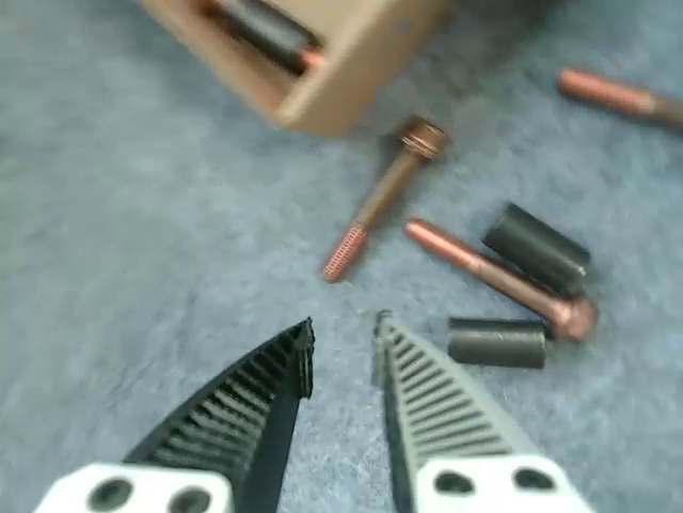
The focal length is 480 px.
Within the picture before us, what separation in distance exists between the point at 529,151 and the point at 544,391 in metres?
0.093

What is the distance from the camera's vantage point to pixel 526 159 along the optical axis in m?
0.179

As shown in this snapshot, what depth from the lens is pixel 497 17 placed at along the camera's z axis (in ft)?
0.577

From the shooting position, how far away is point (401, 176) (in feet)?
0.607

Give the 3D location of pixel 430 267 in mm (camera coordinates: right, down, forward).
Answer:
(36, 4, 195)

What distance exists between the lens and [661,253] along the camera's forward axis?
0.169 meters

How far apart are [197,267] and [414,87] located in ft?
0.421

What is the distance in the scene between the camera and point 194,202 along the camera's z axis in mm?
227

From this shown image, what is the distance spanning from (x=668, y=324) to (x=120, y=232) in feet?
0.794

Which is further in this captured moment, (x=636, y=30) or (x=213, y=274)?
(x=213, y=274)

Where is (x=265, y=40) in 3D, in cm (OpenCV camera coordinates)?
(-2.9, -8.4, 18.7)

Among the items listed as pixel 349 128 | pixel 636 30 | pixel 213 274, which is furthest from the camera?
pixel 213 274

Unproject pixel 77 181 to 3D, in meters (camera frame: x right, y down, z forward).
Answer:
(-0.136, -0.039, 0.249)

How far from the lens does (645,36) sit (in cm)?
16.2

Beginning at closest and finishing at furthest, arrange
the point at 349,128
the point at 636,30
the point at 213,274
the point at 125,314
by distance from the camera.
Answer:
the point at 636,30 < the point at 349,128 < the point at 213,274 < the point at 125,314

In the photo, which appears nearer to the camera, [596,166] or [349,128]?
[596,166]

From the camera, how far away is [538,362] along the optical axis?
17.4cm

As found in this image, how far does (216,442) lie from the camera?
84mm

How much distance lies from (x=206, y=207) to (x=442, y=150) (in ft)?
0.363

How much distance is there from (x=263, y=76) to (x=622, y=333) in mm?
168

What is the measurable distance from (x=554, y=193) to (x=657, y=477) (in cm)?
11.3

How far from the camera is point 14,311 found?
0.276m
